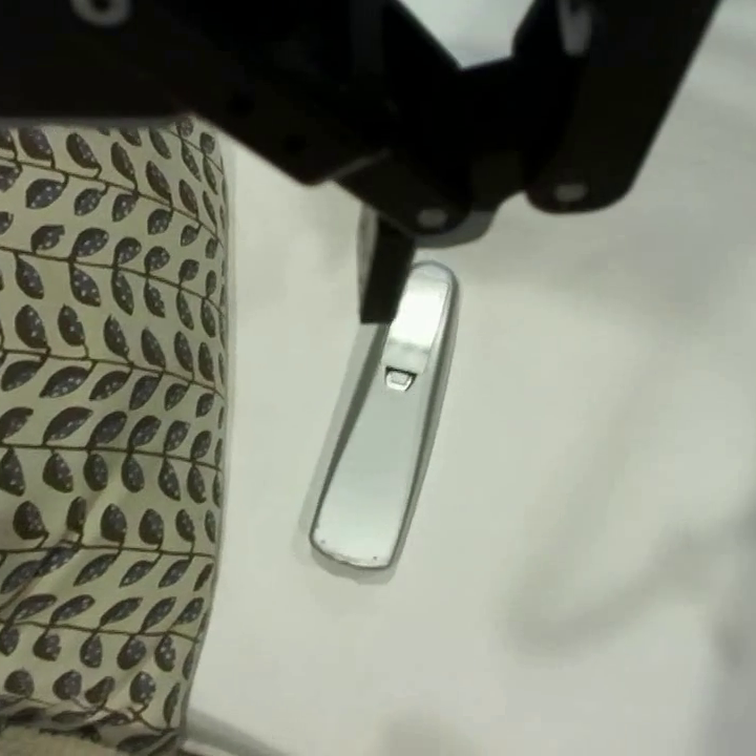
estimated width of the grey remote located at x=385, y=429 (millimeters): 55
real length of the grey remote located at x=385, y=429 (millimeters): 180
